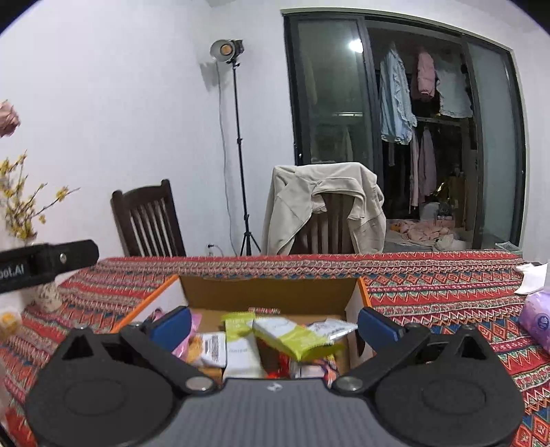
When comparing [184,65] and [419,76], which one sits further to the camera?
[419,76]

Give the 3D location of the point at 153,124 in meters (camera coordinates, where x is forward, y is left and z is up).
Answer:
(1.048, 0.604, 0.611)

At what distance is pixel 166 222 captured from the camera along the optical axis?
117.0 cm

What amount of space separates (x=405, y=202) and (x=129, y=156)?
3155mm

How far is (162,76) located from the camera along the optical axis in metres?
1.053

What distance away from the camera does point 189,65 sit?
1305mm

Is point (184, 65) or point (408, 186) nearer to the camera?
point (184, 65)

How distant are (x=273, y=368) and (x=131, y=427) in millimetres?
282

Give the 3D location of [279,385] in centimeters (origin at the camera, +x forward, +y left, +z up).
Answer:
(5.6, -0.1, -3.3)

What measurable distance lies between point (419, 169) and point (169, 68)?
291.6cm

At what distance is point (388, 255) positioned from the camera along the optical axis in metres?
0.629

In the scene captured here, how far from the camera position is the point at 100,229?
2.545 ft

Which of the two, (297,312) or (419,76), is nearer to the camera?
(297,312)

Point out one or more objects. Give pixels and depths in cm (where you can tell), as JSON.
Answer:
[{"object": "table", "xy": [447, 296], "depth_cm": 42.2}, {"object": "white packet", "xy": [332, 328], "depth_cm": 31.2}, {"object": "dark wooden chair", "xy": [148, 220], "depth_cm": 103.0}, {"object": "lilac tissue pack", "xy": [536, 320]}, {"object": "lime-green wrapper", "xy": [296, 339], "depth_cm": 26.7}, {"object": "stand", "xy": [229, 52], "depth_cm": 138.8}]

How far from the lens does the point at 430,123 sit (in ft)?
8.652

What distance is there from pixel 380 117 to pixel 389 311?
185.8 cm

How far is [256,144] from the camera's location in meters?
1.776

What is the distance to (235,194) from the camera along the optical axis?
185.4cm
